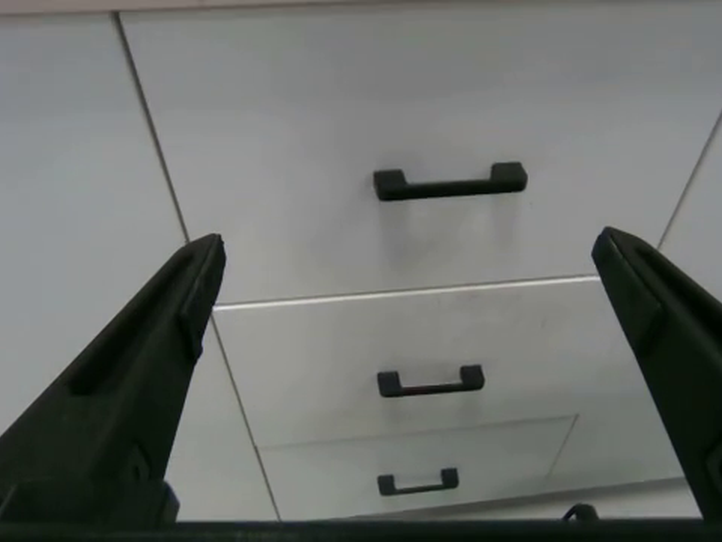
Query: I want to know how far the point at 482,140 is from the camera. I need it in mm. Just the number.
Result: 309
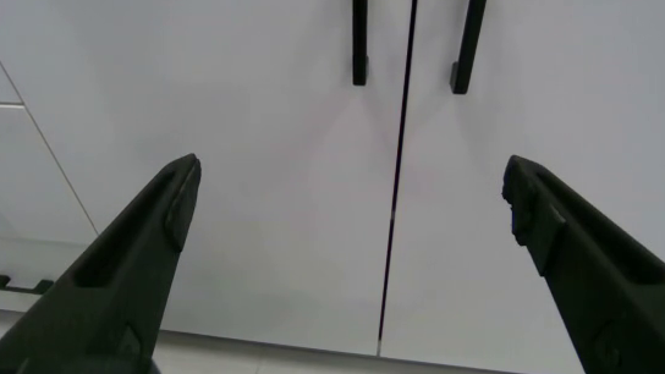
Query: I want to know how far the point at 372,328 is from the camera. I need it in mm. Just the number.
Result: 573
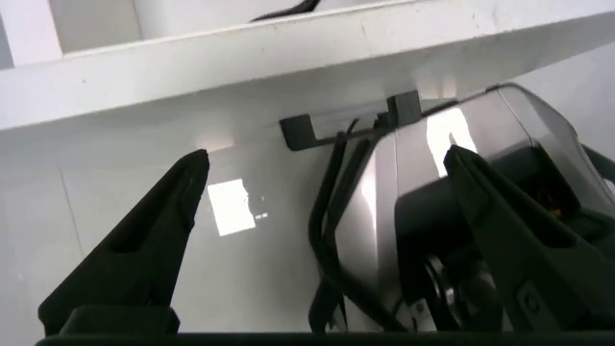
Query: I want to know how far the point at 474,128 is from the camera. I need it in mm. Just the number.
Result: 449
